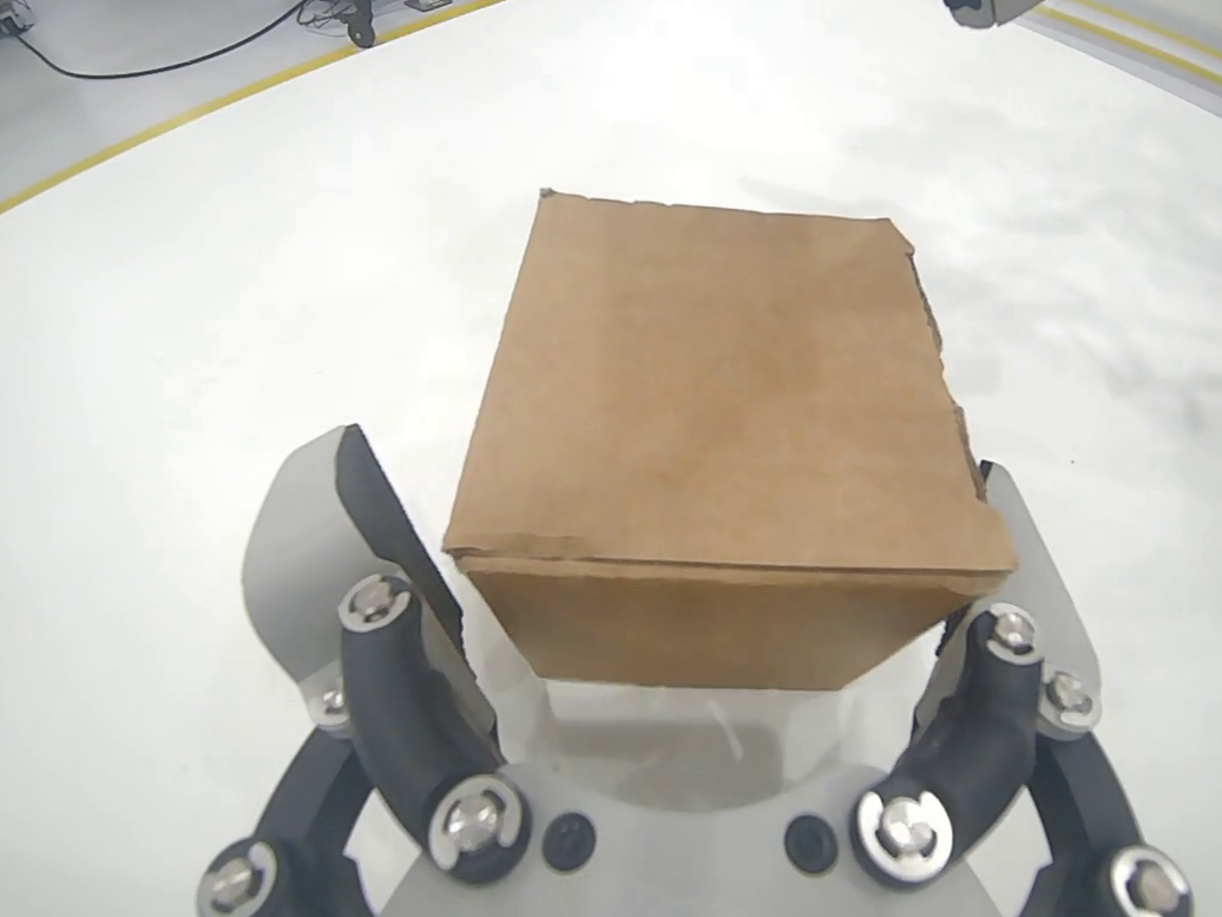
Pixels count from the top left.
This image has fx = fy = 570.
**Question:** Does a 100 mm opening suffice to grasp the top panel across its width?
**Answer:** Yes

